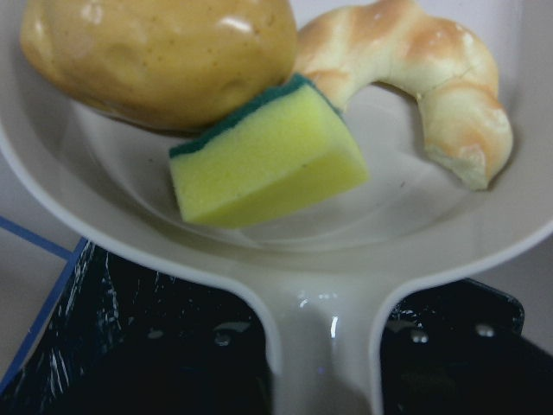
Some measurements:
- What's the front-to-back distance from the spot at pixel 92,391 to the spot at pixel 429,198, relative to the camera?
- ~3.6 inches
- Please tell me whether the spot at pixel 441,146 or the spot at pixel 131,102 is farther from the camera.
- the spot at pixel 441,146
- Tell me the distance from the viewpoint to the spot at pixel 539,140.
- ~6.6 inches
- From the camera, how far is the spot at pixel 83,217?
- ~4.8 inches
- From where this photo was taken, how far away is the spot at pixel 294,44?
- ~5.9 inches
- I need the actual distance from the spot at pixel 131,102 to the spot at pixel 539,140, not the on-screen one.
- ~6.4 inches
